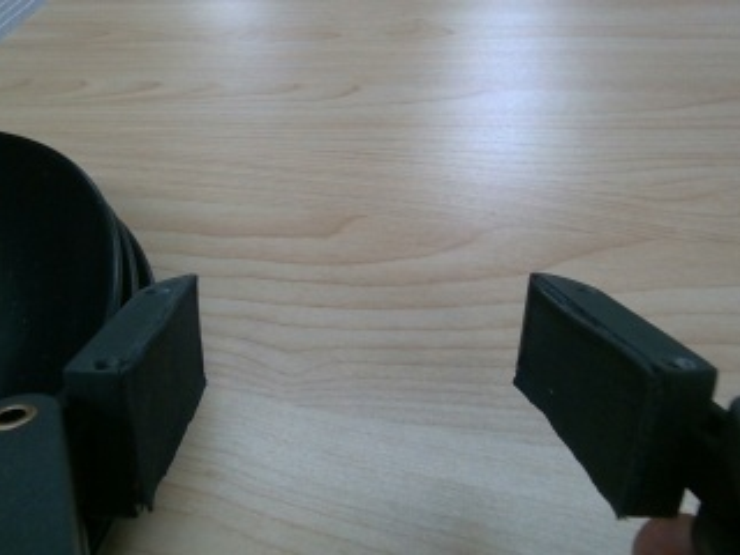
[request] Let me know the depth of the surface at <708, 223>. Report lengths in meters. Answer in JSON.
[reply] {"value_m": 0.200}
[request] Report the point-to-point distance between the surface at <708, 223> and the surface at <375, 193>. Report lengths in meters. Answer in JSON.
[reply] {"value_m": 0.126}
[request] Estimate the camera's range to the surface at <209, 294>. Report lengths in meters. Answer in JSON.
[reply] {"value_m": 0.187}
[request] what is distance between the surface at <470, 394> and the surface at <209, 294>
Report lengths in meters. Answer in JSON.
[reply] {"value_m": 0.100}
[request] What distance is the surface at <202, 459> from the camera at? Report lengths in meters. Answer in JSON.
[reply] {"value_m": 0.148}
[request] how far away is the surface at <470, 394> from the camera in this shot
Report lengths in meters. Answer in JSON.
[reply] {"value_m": 0.160}
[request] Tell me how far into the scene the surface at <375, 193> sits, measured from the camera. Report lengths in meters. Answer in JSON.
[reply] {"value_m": 0.217}
